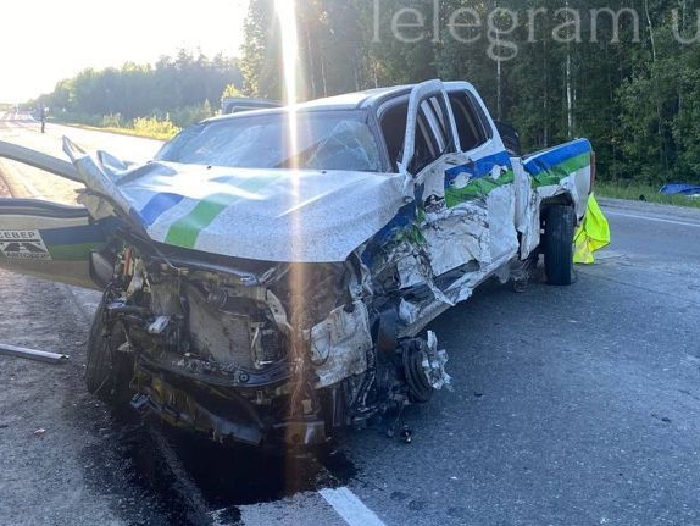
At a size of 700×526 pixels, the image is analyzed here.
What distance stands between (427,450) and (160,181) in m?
2.52

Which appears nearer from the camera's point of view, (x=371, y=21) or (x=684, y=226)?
(x=684, y=226)

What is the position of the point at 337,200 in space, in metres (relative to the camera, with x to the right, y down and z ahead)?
(-0.06, -0.34, 4.06)

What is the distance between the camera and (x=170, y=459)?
13.5 ft

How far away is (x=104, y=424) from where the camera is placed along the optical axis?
4.62 metres

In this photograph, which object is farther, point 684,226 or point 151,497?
point 684,226

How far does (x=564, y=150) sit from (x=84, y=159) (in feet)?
15.1

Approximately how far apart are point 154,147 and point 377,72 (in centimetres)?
1216

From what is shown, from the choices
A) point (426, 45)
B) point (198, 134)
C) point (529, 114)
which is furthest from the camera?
point (426, 45)

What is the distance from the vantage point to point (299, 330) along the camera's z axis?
3.72 metres

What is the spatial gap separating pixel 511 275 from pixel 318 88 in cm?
3909

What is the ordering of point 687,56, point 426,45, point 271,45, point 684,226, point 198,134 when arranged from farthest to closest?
point 271,45
point 426,45
point 687,56
point 684,226
point 198,134

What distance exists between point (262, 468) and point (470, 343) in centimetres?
231

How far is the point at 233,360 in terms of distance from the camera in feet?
12.8

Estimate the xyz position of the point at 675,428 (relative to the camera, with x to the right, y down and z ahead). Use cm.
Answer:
(185, 95, 403)

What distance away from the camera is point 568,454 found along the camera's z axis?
384 cm

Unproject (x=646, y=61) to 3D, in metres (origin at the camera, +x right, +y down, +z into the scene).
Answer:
(8.65, -5.88, 20.46)

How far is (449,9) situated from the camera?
2753 cm

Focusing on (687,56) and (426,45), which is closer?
(687,56)

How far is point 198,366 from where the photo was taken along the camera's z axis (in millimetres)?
3937

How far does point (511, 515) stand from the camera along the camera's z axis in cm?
331

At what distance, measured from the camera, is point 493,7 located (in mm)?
24653

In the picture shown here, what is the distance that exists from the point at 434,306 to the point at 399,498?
141cm
